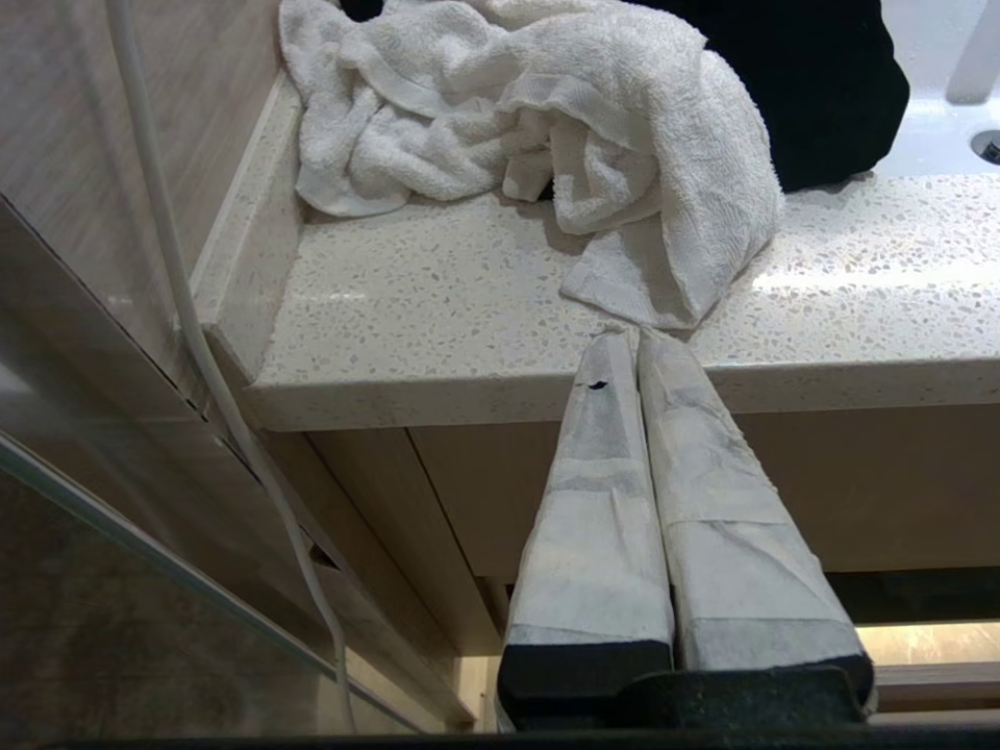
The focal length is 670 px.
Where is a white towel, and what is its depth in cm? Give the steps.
Location: (482, 95)
Edge pixels: (281, 36), (777, 212)
Size in pixels = sqrt((777 - 281)^2 + (212 - 36)^2) = 526 px
Physical size ≈ 29.0 cm
Distance = focal length * physical size / size in pixels = 670 * 29.0 / 526 = 36.9 cm
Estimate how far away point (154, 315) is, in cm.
26.3
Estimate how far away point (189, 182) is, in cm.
28.8
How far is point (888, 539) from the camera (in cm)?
56.5
